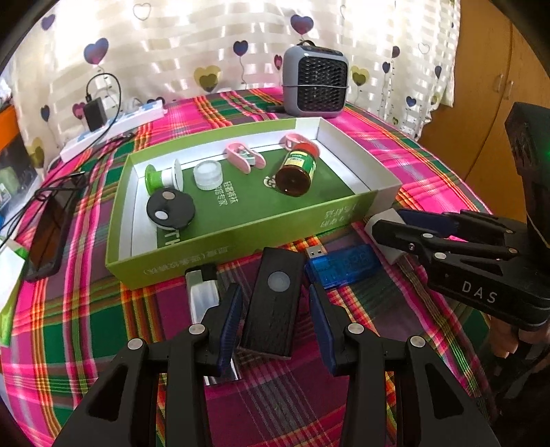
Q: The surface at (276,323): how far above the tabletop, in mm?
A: roughly 21 mm
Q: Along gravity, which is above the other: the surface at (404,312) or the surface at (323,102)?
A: the surface at (323,102)
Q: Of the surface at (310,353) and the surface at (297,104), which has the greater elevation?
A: the surface at (297,104)
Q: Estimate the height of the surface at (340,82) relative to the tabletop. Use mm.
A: roughly 74 mm
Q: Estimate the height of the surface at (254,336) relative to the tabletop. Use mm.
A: roughly 20 mm
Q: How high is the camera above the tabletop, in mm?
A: roughly 130 mm
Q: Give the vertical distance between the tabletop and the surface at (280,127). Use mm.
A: roughly 26 mm
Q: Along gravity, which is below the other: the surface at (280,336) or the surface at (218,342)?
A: the surface at (280,336)
